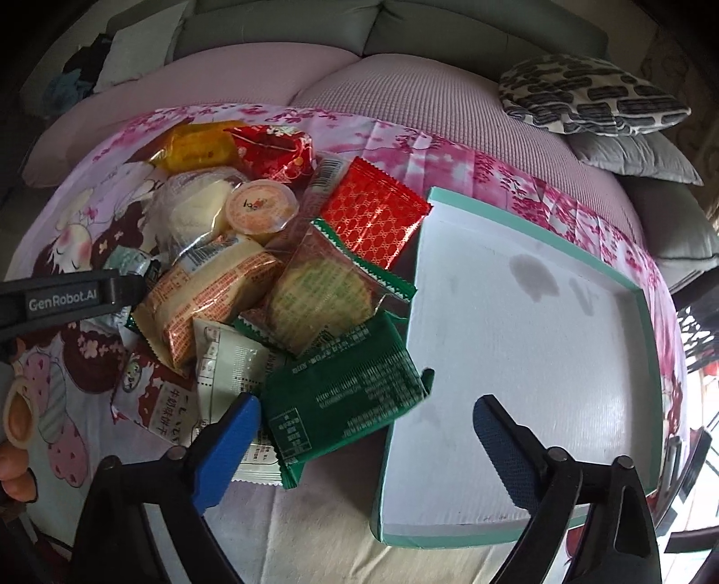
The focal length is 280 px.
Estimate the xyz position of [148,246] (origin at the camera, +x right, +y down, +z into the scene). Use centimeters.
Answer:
(-17.9, -5.8, 17.1)

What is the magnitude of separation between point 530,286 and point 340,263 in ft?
0.546

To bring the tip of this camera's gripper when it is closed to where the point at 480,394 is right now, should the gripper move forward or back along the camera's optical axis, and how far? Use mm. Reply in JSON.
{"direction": "forward", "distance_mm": 30}

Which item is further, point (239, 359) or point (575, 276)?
point (575, 276)

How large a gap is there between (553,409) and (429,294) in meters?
0.128

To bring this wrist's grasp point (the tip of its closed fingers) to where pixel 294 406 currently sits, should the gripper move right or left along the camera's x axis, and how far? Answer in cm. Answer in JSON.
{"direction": "left", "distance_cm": 3.0}

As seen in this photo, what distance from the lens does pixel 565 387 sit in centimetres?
16.9

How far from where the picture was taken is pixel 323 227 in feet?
0.466

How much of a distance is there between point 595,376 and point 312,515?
9.66 inches

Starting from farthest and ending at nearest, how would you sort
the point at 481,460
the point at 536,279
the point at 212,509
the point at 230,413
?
the point at 536,279 → the point at 481,460 → the point at 212,509 → the point at 230,413

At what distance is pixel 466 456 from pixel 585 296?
20.3 centimetres

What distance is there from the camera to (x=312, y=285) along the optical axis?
12.9cm

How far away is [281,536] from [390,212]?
202mm

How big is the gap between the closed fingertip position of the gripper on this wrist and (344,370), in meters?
0.028

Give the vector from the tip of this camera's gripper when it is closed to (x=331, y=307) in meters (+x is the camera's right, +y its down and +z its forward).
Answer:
(-0.017, -0.041, 0.002)

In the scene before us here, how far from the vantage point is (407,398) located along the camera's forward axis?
97mm

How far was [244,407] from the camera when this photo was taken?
9.2cm

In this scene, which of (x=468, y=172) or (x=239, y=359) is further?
(x=468, y=172)

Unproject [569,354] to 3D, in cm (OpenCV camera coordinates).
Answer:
(16.9, 3.1, 18.1)

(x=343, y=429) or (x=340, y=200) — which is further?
(x=340, y=200)

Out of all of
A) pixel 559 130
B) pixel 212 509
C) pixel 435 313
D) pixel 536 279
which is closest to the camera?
pixel 212 509

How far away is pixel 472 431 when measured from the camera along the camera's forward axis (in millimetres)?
150

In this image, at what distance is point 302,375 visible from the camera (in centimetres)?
11.1

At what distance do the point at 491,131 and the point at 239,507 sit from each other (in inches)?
20.04

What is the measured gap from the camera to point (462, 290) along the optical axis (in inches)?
7.42

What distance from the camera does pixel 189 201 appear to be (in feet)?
0.476

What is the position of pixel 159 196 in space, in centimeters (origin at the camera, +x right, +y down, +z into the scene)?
(-14.9, -8.7, 14.5)
